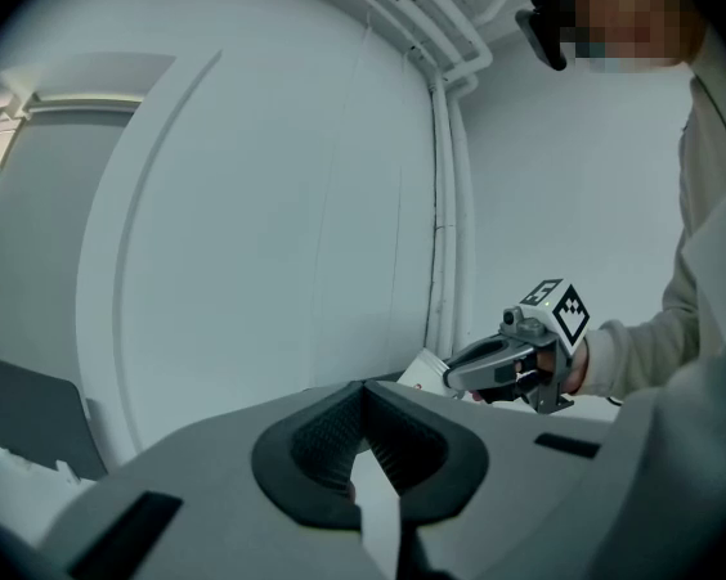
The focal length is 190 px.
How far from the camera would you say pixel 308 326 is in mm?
504

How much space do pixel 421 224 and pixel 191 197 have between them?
2.708ft

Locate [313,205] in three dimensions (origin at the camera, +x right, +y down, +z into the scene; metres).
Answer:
(-0.139, -0.239, 0.513)

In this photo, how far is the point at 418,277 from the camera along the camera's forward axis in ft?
2.670

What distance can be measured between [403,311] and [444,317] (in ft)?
0.717

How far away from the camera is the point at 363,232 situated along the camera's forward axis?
627 mm

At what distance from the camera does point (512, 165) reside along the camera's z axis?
88.3 centimetres

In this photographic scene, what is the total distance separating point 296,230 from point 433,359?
441 millimetres

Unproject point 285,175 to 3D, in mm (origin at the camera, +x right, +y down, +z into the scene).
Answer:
(-208, -308, 457)

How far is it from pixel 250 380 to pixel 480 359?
475 mm

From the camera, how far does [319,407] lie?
0.218 feet

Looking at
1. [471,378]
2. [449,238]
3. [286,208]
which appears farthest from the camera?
[449,238]

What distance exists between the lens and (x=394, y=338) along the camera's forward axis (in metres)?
0.716

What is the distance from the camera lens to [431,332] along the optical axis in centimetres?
83.8

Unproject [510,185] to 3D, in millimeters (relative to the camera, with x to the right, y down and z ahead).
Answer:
(854, -607, 892)

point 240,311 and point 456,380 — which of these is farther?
point 240,311

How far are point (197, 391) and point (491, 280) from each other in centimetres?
122.8

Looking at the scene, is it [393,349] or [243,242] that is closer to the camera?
[243,242]

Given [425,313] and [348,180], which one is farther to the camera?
[425,313]

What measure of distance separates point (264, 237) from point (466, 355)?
0.476 meters

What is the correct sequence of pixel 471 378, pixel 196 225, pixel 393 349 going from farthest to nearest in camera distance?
pixel 393 349 → pixel 196 225 → pixel 471 378

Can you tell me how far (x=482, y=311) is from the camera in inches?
36.38

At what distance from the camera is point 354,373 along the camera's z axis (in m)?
0.593
